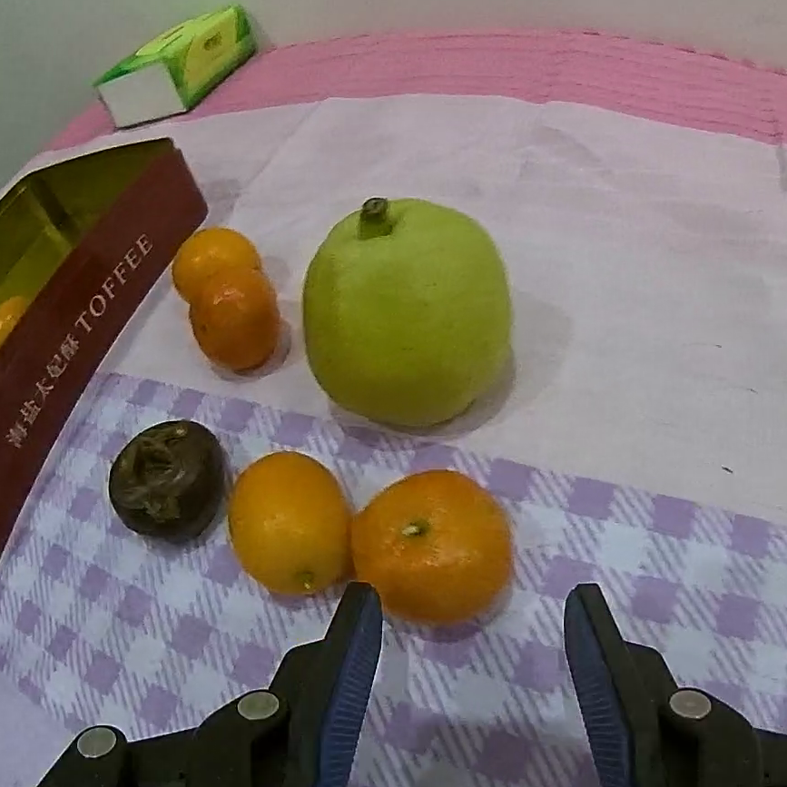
- From this photo, how wide is the green pear?
1. 14 mm
2. 59 mm
3. 7 mm
4. 29 mm
- 2
- Tell me the distance from the viewpoint to the green pear.
1. 95 mm
2. 137 mm
3. 66 mm
- 2
